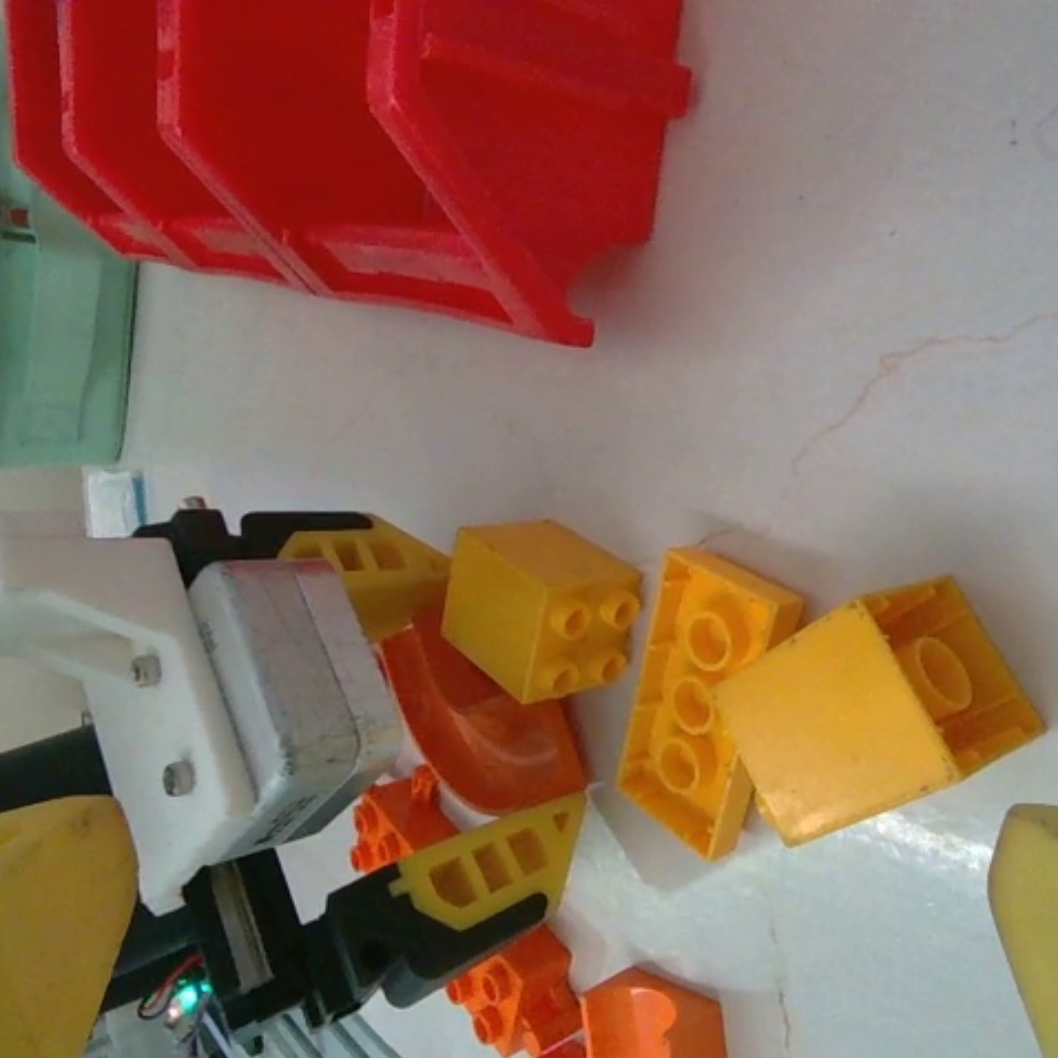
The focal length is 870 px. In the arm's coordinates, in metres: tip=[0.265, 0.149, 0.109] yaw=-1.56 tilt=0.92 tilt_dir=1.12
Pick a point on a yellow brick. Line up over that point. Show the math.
Yellow brick: at (893, 698)
Spot straight below the gripper: (885, 717)
Offset right in the image ~ 0.001 m
Offset up in the image ~ 0.003 m
Image right, in the arm's axes = (cos(yaw), sin(yaw)) = (cos(-1.56), sin(-1.56)) = (0.011, -1.000)
Image up, in the arm's axes = (-sin(yaw), cos(yaw)) = (1.000, 0.011)
Move = offset right * image right + offset up * image up = 0.001 * (0.011, -1.000) + 0.003 * (1.000, 0.011) = (0.003, -0.001) m
New position = tip + move = (0.265, 0.149) + (0.003, -0.001) = (0.268, 0.148) m
Length of the move = sqrt(0.003**2 + (-0.001)**2) = 0.003 m
Lined up already (within 0.02 m)? 0.003 < 0.02, so yes
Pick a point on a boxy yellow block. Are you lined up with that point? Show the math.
Boxy yellow block: at (720, 614)
Spot straight below the gripper: (885, 717)
Offset right in the image ~ -0.050 m
Offset up in the image ~ 0.006 m
Image right, in the arm's axes = (cos(yaw), sin(yaw)) = (cos(-1.56), sin(-1.56)) = (0.011, -1.000)
Image up, in the arm's axes = (-sin(yaw), cos(yaw)) = (1.000, 0.011)
Move = offset right * image right + offset up * image up = -0.050 * (0.011, -1.000) + 0.006 * (1.000, 0.011) = (0.005, 0.050) m
New position = tip + move = (0.265, 0.149) + (0.005, 0.050) = (0.270, 0.199) m
Length of the move = sqrt(0.005**2 + 0.050**2) = 0.050 m
Lined up (within 0.02 m)? 0.050 >= 0.02, so no
